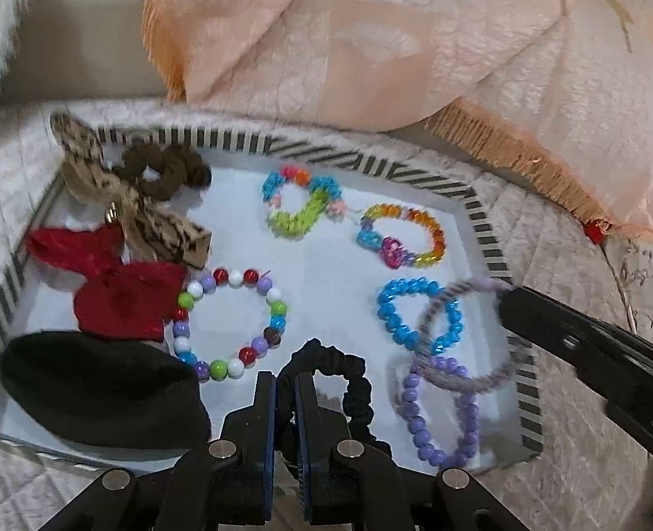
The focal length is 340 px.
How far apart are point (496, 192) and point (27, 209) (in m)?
0.48

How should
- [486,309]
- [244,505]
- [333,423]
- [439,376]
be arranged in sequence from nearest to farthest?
1. [244,505]
2. [333,423]
3. [439,376]
4. [486,309]

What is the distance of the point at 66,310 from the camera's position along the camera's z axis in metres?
0.16

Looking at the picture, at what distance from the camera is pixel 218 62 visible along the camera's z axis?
278 mm

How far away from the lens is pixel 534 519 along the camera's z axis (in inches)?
6.58

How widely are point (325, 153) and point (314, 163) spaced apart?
1.2cm

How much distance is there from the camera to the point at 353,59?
285 mm

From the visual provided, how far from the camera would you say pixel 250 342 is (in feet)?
0.61

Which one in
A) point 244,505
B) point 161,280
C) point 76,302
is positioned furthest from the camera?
point 161,280

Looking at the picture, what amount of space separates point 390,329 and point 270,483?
15.8 centimetres

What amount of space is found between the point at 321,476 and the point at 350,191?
238mm

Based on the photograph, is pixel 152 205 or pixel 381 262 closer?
pixel 152 205

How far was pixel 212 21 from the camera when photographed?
9.52 inches

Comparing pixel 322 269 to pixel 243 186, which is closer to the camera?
pixel 322 269

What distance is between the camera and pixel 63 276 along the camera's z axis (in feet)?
0.56

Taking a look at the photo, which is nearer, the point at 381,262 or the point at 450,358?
the point at 450,358

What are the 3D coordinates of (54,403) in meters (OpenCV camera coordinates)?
(-0.115, 0.057, 0.103)

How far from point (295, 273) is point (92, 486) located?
0.18 m

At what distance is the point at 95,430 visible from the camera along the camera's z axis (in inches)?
4.09

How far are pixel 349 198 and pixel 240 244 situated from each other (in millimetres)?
100

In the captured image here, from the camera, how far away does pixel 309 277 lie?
22.2 centimetres

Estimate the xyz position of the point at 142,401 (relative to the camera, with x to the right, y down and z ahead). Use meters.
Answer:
(-0.072, 0.053, 0.112)

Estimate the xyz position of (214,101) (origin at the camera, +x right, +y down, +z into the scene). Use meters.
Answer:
(-0.108, -0.171, 0.310)
